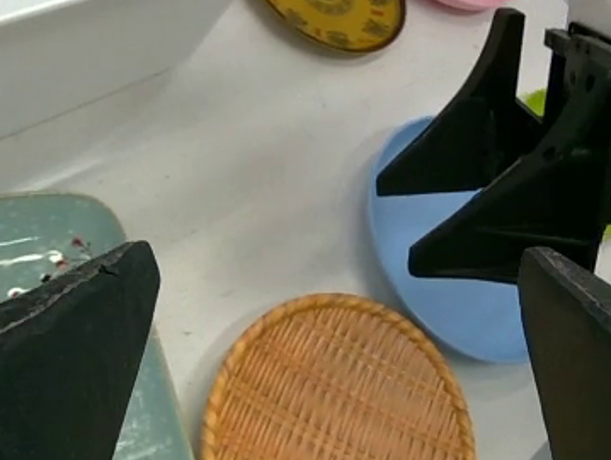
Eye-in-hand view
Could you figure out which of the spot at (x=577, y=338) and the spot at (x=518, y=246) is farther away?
The spot at (x=518, y=246) sits farther back.
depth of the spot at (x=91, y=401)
12.2cm from the camera.
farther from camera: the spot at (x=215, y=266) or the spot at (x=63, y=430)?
The farther one is the spot at (x=215, y=266).
